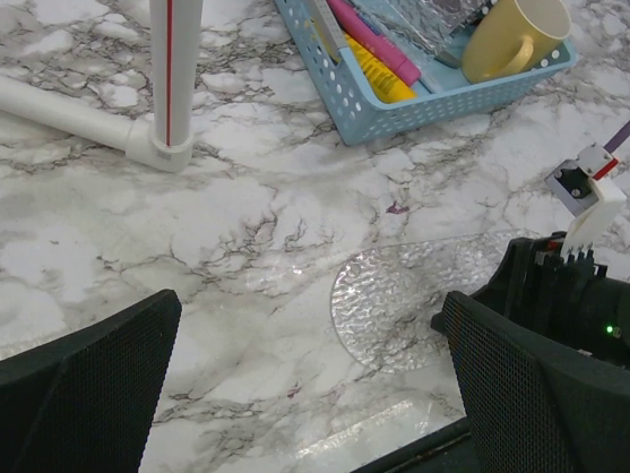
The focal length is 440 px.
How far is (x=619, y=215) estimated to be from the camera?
0.557 m

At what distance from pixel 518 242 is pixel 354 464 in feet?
0.724

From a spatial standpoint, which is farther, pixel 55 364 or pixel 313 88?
pixel 313 88

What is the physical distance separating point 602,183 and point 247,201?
0.279m

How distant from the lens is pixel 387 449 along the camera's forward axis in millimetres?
371

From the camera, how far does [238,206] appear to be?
39.4 centimetres

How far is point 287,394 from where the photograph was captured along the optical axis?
35.9 cm

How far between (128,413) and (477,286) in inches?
15.74

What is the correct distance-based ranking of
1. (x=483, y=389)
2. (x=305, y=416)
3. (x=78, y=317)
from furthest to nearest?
(x=305, y=416), (x=78, y=317), (x=483, y=389)

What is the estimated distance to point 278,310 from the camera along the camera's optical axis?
1.238 feet

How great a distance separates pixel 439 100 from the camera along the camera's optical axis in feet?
1.361

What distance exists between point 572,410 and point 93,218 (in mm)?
358

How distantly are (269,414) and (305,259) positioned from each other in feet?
0.438

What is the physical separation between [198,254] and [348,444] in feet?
0.659

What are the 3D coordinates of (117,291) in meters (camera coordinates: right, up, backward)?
(-0.151, -0.042, -0.342)

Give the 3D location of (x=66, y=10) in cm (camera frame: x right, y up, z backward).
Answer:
(-22.0, 19.9, -39.9)

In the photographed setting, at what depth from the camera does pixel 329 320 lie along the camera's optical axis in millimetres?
389

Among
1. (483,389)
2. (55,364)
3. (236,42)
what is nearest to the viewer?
(55,364)

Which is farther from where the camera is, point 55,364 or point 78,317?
point 78,317

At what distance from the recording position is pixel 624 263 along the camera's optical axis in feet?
1.755

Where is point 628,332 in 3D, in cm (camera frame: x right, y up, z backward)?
(16.7, -5.1, -22.7)

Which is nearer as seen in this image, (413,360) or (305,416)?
(305,416)

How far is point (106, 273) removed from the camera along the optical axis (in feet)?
1.128
